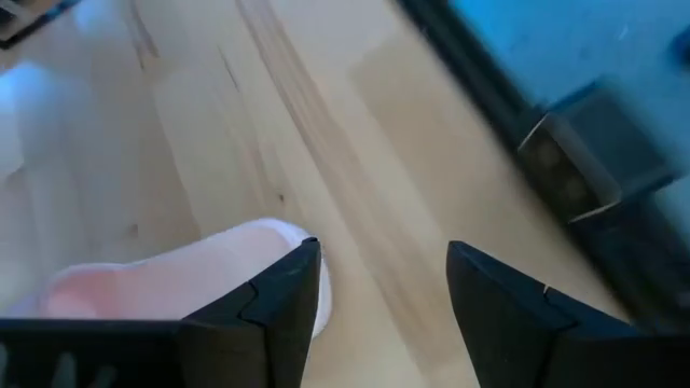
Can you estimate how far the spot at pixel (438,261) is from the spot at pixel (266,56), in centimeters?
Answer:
18.3
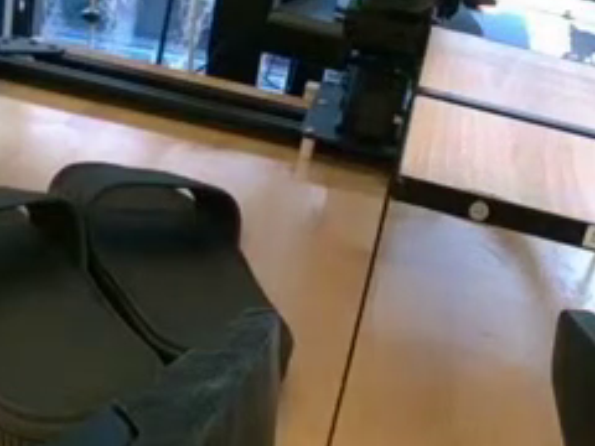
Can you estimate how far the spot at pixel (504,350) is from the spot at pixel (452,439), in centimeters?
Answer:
10.6
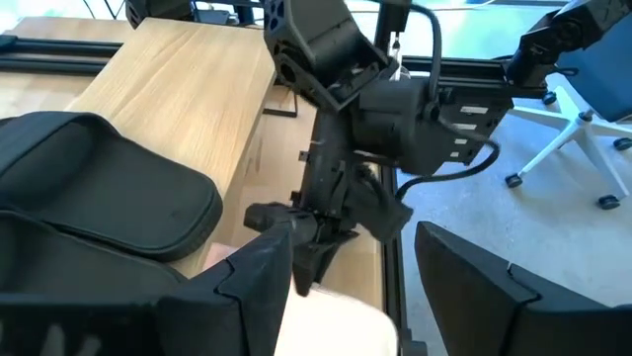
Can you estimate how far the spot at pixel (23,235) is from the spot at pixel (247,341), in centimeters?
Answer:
26.7
